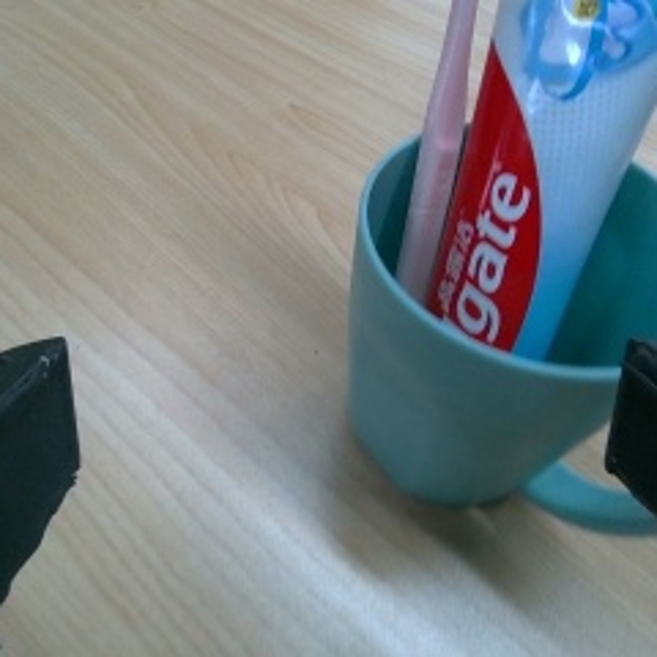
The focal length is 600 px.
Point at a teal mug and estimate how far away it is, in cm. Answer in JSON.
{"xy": [472, 417], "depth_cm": 15.3}
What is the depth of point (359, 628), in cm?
18.3
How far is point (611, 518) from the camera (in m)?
0.17
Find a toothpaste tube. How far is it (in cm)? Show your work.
Location: (581, 53)
Opposite edges: (475, 119), (617, 184)
Apparent size = √((617 − 475)² + (184 − 119)²) = 156 px
Real size ≈ 3.7 cm
Depth = focal length × real size / apparent size = 600 × 3.7 / 156 = 14.2 cm
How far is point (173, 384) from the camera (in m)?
0.23
